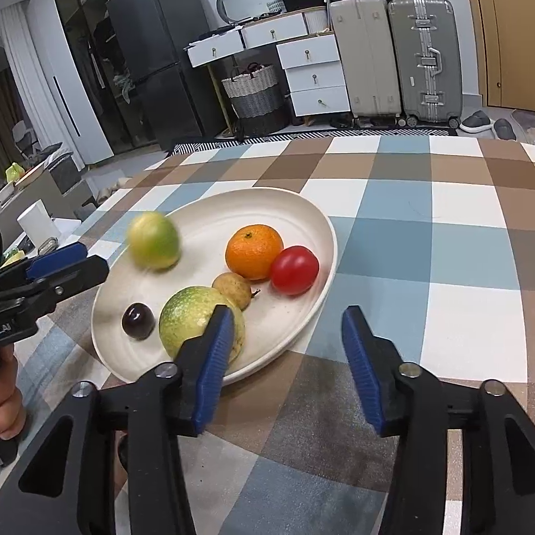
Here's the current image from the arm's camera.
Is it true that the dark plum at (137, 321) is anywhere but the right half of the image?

Yes

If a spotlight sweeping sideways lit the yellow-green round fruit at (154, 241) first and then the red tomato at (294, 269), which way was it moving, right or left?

Right

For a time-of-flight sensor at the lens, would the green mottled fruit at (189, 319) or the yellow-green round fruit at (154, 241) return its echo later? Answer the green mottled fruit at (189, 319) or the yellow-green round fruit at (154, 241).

The yellow-green round fruit

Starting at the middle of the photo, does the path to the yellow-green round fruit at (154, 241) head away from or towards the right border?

Away from

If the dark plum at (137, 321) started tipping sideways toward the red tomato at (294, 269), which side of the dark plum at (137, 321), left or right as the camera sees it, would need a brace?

Right

